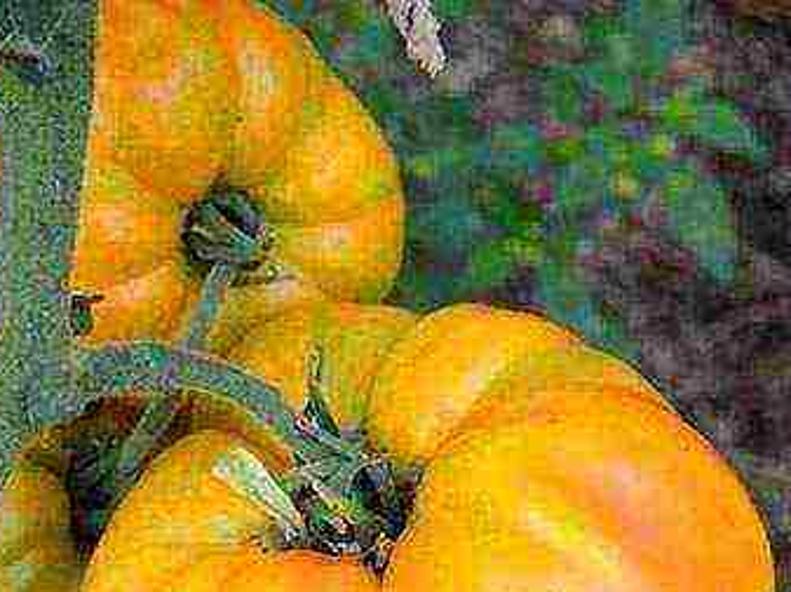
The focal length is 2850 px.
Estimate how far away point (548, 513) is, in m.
0.43
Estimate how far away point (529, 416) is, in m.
0.44
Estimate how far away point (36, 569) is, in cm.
50.5
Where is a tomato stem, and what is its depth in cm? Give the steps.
Position in the image: (167, 400)
Opposite edges: (106, 513), (231, 264)
Size in pixels = √((231 - 106)² + (513 - 264)²) = 279 px
Real size ≈ 4.9 cm
Depth = focal length × real size / size in pixels = 2850 × 4.9 / 279 = 50.1 cm
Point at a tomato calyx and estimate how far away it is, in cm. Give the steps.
Position in the image: (346, 489)
Opposite edges: (311, 355), (379, 572)
Size in pixels = √((379 - 311)² + (572 - 355)²) = 227 px
Real size ≈ 3.6 cm
Depth = focal length × real size / size in pixels = 2850 × 3.6 / 227 = 45.2 cm
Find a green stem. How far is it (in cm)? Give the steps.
Position in the image: (210, 381)
Opposite edges: (90, 351), (360, 449)
Size in pixels = √((360 - 90)² + (449 - 351)²) = 287 px
Real size ≈ 4.6 cm
Depth = focal length × real size / size in pixels = 2850 × 4.6 / 287 = 45.7 cm
